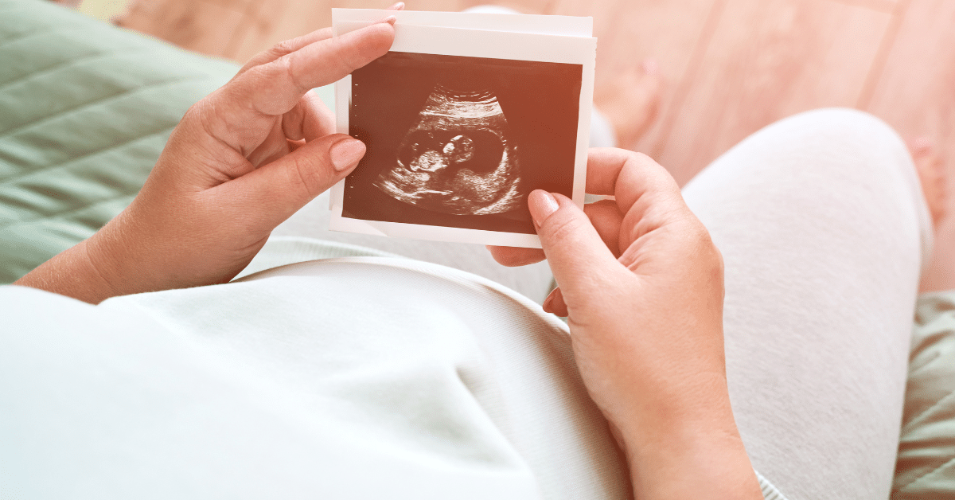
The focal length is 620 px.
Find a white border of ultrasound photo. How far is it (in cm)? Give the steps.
Location: (473, 50)
Edge pixels: (333, 229), (587, 19)
Apparent size = √((587 - 333)² + (229 - 19)²) = 330 px
Physical size ≈ 13.2 cm
Depth = focal length × physical size / apparent size = 620 × 13.2 / 330 = 24.8 cm
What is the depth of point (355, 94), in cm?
25.4
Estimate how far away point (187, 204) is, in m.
0.254
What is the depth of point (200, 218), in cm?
25.4
